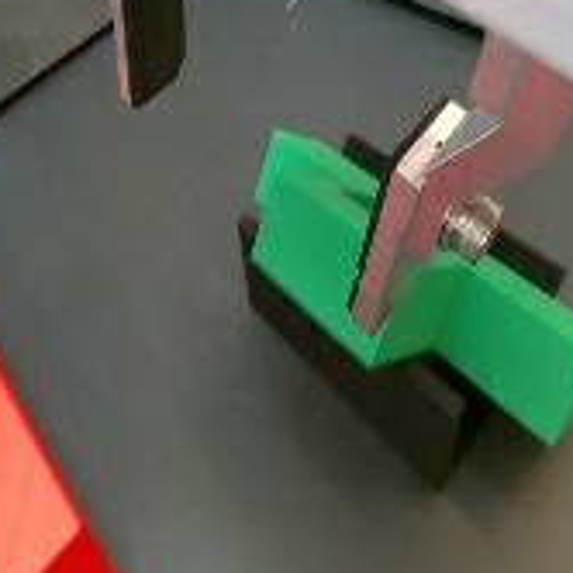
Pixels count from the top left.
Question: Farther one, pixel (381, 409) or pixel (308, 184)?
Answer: pixel (381, 409)

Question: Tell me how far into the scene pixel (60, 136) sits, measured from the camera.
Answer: 398 mm

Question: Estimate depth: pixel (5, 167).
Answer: 387 mm

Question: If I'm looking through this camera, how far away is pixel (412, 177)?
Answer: 108 mm

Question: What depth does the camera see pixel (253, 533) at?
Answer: 238 mm

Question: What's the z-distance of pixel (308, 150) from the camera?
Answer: 278 mm

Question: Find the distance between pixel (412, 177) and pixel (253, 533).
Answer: 167 mm

